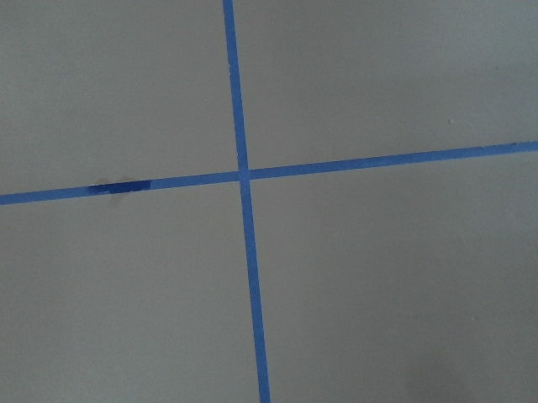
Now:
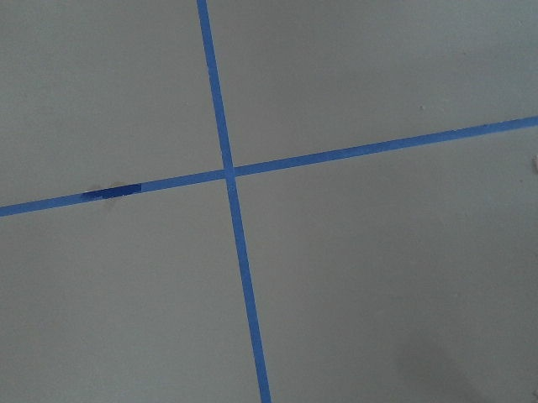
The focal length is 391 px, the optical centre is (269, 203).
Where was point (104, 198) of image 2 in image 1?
[111, 193]
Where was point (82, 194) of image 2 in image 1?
[89, 187]
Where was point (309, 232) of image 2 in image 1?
[324, 243]
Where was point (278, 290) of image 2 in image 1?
[287, 301]
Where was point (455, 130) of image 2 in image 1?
[482, 147]
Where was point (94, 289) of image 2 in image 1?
[94, 287]
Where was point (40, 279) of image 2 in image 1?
[39, 273]
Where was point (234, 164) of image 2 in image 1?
[250, 167]
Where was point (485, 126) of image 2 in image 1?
[514, 144]
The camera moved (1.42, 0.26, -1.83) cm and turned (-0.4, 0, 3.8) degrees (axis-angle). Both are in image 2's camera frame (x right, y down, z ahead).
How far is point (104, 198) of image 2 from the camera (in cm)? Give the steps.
Match in image 1: (111, 193)
Lens distortion: small
With the camera's turn undone = (111, 193) rotated by (0.4, 0, -3.8) degrees = (111, 201)
Disparity in x = 111 - 104 = 7 px, too small to triangulate
Estimated depth ≈ 40.5 cm
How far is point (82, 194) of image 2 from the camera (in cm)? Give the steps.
Match in image 1: (89, 187)
Lens distortion: small
With the camera's turn undone = (89, 187) rotated by (0.4, 0, -3.8) degrees = (88, 196)
Disparity in x = 88 - 82 = 6 px, too small to triangulate
Estimated depth ≈ 40.6 cm
